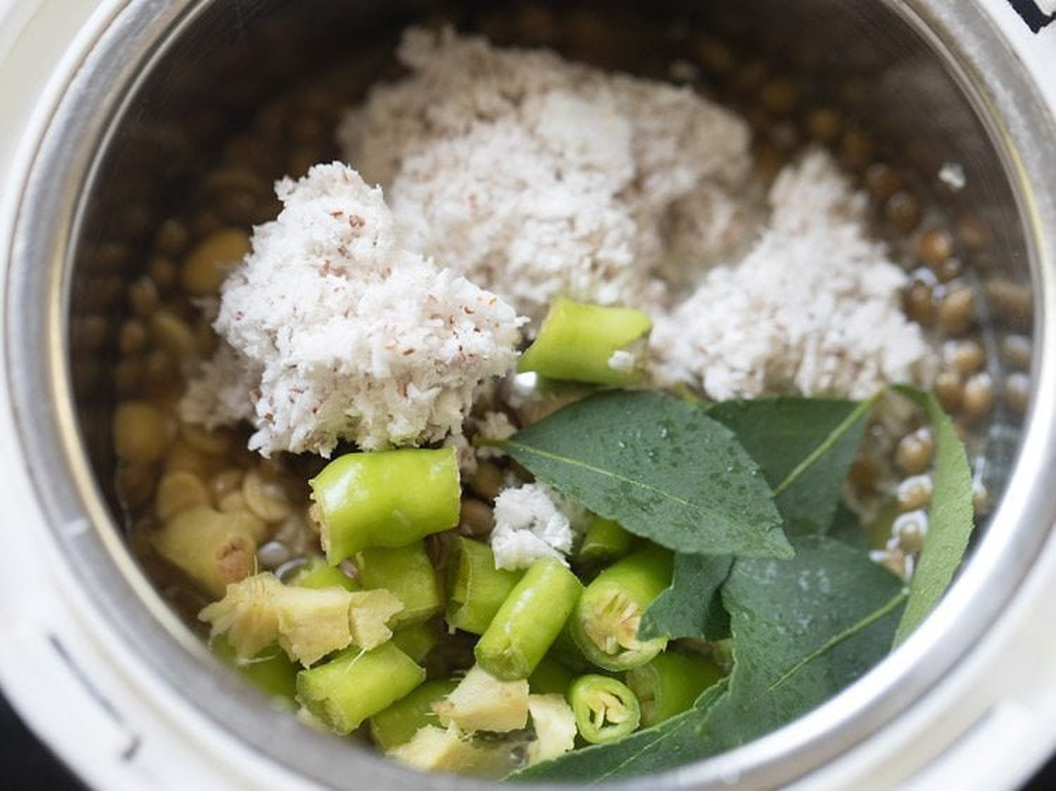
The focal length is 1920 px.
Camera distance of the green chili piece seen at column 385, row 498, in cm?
21.3
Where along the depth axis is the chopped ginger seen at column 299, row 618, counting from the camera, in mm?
216
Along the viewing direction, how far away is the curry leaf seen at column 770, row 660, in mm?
217
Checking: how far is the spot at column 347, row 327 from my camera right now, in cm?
21.3
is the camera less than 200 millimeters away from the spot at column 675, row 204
No.
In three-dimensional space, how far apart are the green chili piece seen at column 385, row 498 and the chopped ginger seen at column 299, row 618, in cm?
1.7
